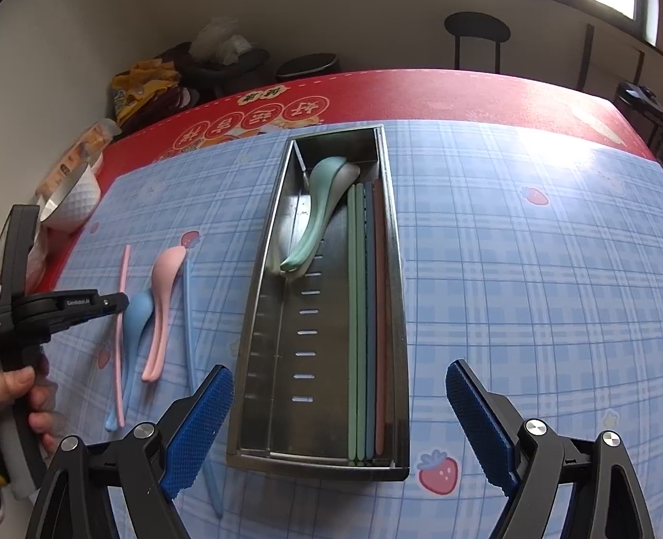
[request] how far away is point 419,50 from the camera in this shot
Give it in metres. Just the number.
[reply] 0.894
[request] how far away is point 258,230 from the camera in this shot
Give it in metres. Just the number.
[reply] 0.272
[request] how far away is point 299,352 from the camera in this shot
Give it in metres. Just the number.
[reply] 0.199
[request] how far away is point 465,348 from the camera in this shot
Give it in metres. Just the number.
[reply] 0.175
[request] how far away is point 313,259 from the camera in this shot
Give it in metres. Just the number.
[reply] 0.238
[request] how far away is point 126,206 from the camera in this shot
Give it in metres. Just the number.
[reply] 0.378
